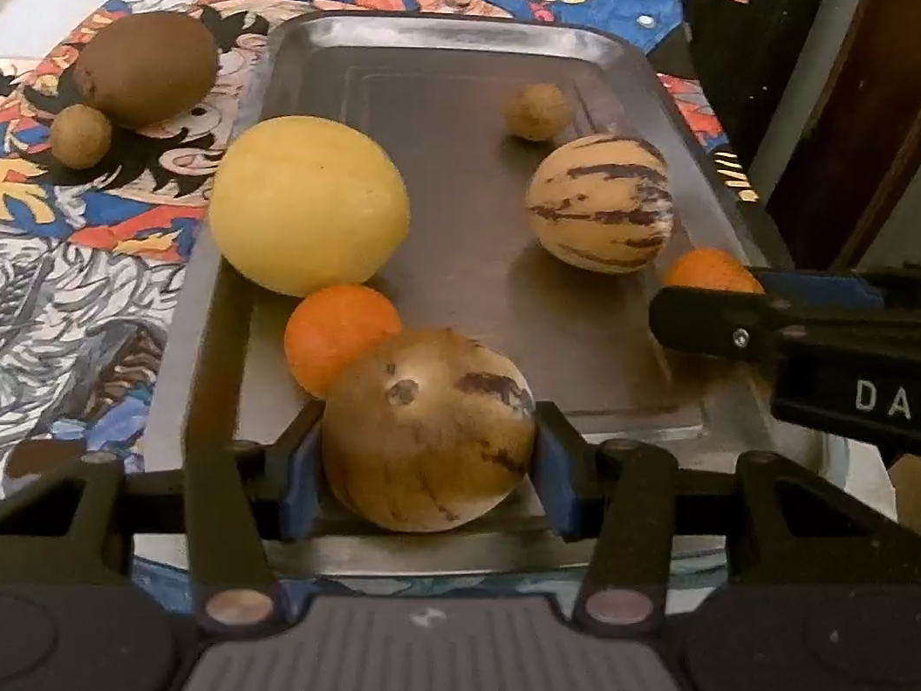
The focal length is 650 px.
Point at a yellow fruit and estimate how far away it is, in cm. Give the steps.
Position in the image: (310, 201)
Opposite edges: (209, 225), (402, 180)
Size in pixels = sqrt((402 - 209)^2 + (225 - 180)^2) = 198 px
Physical size: about 5.9 cm
Depth = focal length * physical size / size in pixels = 650 * 5.9 / 198 = 19.4 cm
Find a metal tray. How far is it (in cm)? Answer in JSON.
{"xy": [421, 83], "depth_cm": 31.9}
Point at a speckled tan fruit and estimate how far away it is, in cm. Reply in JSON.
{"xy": [431, 418], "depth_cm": 12.7}
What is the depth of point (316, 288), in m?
0.189
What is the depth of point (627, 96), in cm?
32.2
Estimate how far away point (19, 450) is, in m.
0.146
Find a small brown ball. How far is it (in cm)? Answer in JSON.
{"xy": [82, 134], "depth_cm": 22.5}
